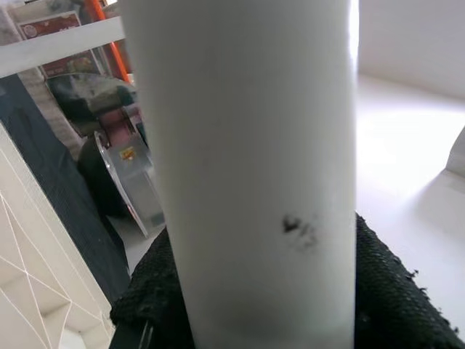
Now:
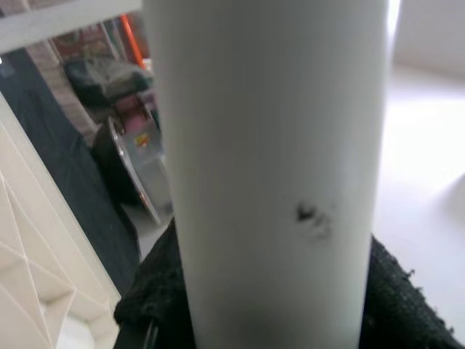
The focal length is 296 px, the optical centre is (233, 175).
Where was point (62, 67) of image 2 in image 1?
[46, 83]
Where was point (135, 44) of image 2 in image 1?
[120, 60]
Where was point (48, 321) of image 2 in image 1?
[46, 331]
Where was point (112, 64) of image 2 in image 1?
[97, 79]
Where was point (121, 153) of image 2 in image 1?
[107, 166]
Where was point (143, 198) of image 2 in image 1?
[130, 210]
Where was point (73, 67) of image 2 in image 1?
[57, 82]
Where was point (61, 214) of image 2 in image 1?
[55, 229]
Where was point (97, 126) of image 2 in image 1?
[82, 140]
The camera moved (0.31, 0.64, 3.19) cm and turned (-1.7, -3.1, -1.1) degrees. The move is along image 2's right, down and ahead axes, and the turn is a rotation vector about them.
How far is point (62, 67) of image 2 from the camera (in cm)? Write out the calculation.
In image 1: (46, 83)
Lens distortion: small
With the camera's turn undone = (46, 83) rotated by (1.7, 3.1, 1.1) degrees = (68, 73)
Disparity in x = 68 - 62 = 6 px, too small to triangulate
Depth ~ 91.6 cm
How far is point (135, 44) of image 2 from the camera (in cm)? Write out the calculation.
In image 1: (120, 60)
Lens distortion: small
With the camera's turn undone = (120, 60) rotated by (1.7, 3.1, 1.1) degrees = (139, 50)
Disparity in y = 50 - 44 = 6 px, too small to triangulate
Depth ~ 102.4 cm
